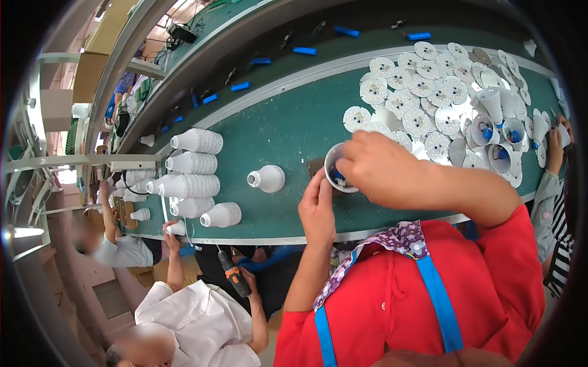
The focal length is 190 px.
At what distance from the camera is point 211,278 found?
735 millimetres

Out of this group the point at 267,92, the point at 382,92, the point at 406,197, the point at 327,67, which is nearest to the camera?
the point at 406,197

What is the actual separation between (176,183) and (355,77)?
19.94 inches

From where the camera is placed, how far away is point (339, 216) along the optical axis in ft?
1.29

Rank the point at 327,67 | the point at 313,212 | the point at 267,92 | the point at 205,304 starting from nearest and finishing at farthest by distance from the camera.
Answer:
the point at 313,212
the point at 327,67
the point at 267,92
the point at 205,304

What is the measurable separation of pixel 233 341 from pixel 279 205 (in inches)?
25.85

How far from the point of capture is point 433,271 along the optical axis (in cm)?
15.6

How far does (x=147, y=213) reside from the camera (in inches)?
30.24

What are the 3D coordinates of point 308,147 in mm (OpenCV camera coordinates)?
(34, -99, 414)

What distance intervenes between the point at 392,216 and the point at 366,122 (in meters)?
0.20

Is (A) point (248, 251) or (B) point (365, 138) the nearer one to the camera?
(B) point (365, 138)

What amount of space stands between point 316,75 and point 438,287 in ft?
1.55

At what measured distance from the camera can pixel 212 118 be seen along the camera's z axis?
0.53m

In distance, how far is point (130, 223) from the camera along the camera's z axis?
901 millimetres

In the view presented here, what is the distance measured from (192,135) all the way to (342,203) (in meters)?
0.40

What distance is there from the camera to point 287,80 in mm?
422

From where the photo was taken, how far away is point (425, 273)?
0.16 m

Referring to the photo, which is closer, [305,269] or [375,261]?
[375,261]

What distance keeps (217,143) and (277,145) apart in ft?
0.63

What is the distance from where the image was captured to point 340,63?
36.1 cm

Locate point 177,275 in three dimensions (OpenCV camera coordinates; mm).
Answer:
(-525, 382, 674)

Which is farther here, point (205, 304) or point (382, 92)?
point (205, 304)

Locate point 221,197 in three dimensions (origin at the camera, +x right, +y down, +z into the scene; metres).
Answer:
(-0.215, 0.017, 0.538)
